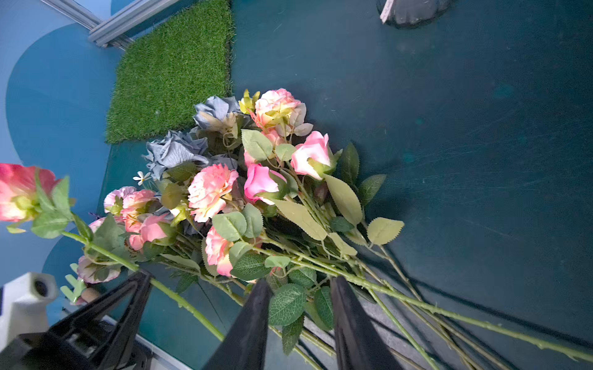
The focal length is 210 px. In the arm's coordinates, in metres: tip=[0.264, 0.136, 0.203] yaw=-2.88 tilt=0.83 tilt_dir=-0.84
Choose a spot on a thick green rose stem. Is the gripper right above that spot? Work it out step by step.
Thick green rose stem: at (322, 267)
Where the gripper would land: (368, 255)
Error right in the image ≈ -0.047 m
Error up in the image ≈ -0.011 m
Image right, in the arm's axes = (cos(yaw), sin(yaw)) = (cos(-2.88), sin(-2.88)) = (-0.966, -0.259)
Image up, in the arm's axes = (-sin(yaw), cos(yaw)) = (0.259, -0.966)
Move = error right × image right + error up × image up = -0.047 × (-0.966, -0.259) + (-0.011) × (0.259, -0.966) = (0.043, 0.023) m
New position = tip + move = (0.264, 0.136) + (0.043, 0.023) = (0.307, 0.159) m
Length of the move = √(0.043² + 0.023²) = 0.049 m
Lined up (within 0.02 m)? 0.049 ≥ 0.02, so no
